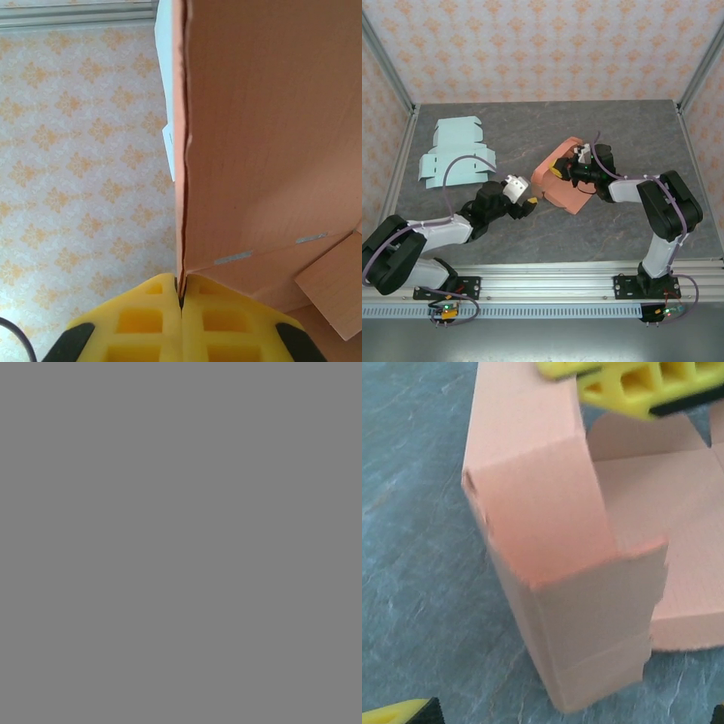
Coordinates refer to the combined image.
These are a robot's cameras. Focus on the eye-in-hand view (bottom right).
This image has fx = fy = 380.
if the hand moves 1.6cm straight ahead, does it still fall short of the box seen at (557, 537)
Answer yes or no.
Yes

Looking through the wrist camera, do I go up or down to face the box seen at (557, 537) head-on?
Up

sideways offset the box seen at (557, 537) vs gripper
Left 0.6cm

